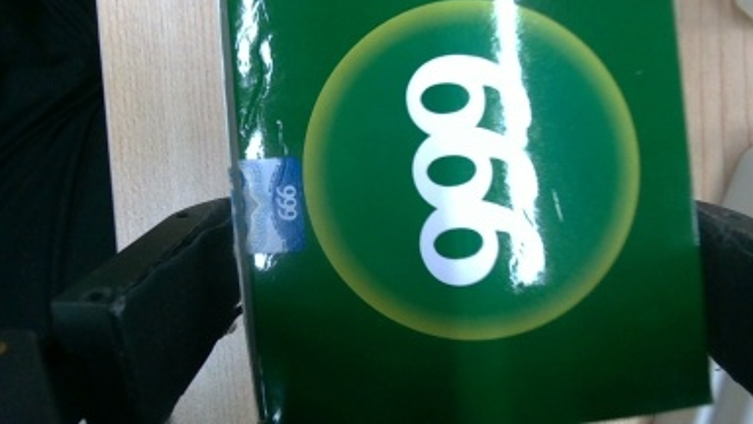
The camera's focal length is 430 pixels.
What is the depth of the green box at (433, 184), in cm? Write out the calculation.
Physical size ~ 7.4 cm
Opposite edges: (235, 199), (687, 166)
Size in pixels = sqrt((687 - 235)**2 + (199 - 166)**2) = 453 px
Depth = focal length * physical size / size in pixels = 430 * 7.4 / 453 = 7.0 cm
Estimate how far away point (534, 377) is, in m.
0.068
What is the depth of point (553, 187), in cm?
6.9
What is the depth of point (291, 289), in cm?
6.9
